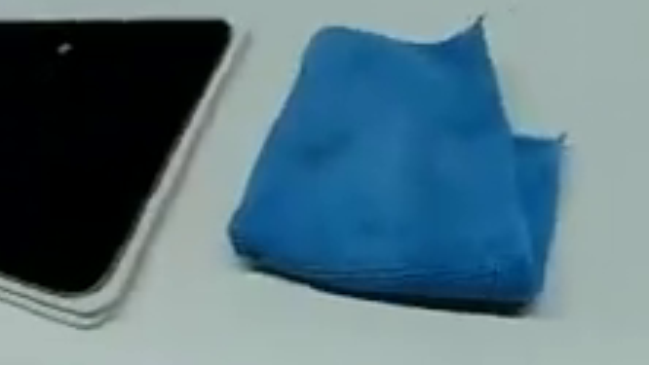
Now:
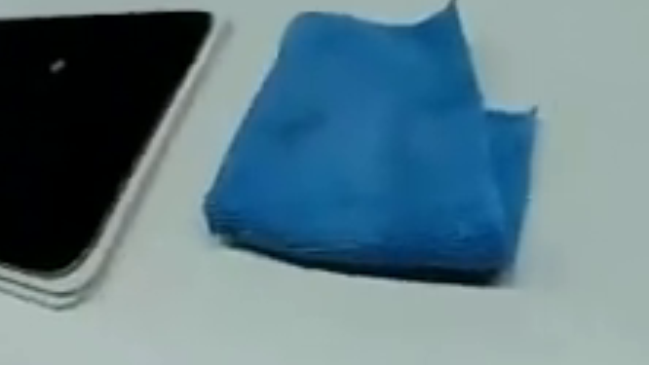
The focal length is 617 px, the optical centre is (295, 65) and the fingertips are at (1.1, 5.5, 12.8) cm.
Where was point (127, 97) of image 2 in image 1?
[144, 109]
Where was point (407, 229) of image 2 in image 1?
[434, 259]
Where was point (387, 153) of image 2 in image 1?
[413, 173]
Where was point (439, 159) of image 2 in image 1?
[466, 184]
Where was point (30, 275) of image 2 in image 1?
[51, 294]
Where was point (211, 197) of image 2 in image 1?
[236, 219]
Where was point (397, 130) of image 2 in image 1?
[422, 152]
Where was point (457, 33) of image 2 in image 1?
[483, 54]
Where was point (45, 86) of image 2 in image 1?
[60, 92]
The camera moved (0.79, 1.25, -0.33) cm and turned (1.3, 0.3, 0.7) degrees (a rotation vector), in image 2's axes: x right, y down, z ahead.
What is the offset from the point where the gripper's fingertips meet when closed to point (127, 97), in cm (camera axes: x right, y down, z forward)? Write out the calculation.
In image 1: (144, 109)
Lens distortion: small
Without the rotation = (144, 109) rotated by (-1.3, -0.3, -0.7) degrees = (141, 125)
Parallax in y = 125 - 97 = 28 px
Pixels from centre = 125 - 65 = 60 px
Depth = (focal length * move down - pixels from centre * move ahead) / parallax = (617 * 1.25 - 60 * (-0.33)) / 28 = (771.25 - (-19.8)) / 28 = 791.05 / 28 = 28.3 cm
Right of the camera: about -7.9 cm
Down from the camera: about 1.5 cm
Offset = (right, down, depth) - fingertips = (-7.9, 1.5, 28.3) - (1.1, 5.5, 12.8) = (-9.0, -4.0, 15.5) cm
Between the fingers? no
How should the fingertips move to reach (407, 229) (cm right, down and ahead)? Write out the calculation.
In image 1: (434, 259)
Lens distortion: too large to triangulate
Depth by eye: about 18.2 cm
Right of the camera: about 3.4 cm
Down from the camera: about 5.0 cm
Offset = (right, down, depth) - fingertips = (3.4, 5.0, 18.2) - (1.1, 5.5, 12.8) = (2.3, -0.5, 5.4) cm
Between the fingers? no
